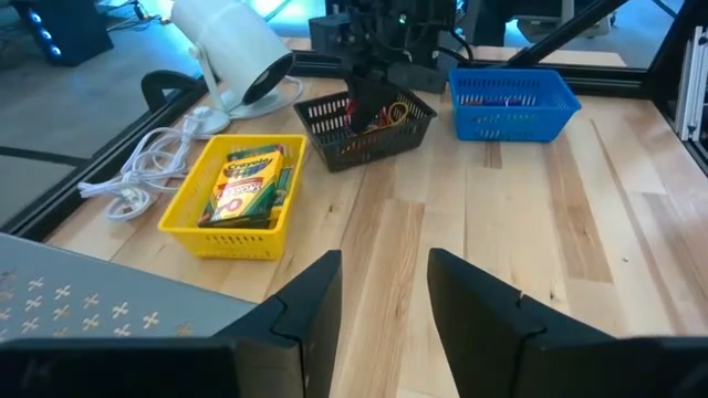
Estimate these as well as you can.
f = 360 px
How far is it, along the gripper's heading, from the fingertips to the yellow Crayola crayon box at (x=241, y=198)? Tell me briefly.
Answer:
Looks like 9.5 inches.
How much further along its pointing direction must the tool tip go to reach the level of the yellow tray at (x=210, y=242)? Tell me briefly.
Answer:
7.9 inches along the approach axis.
Could you tell me how far to the left or right the yellow Crayola crayon box at (x=241, y=198) is from the fingers? Reply in plain English.
Answer:
Roughly 4.9 inches left for the yellow Crayola crayon box at (x=241, y=198).
For alignment with the yellow tray, what lateral step should the arm take? Tell me briefly.
Answer:
Best guess: 5.7 inches left.
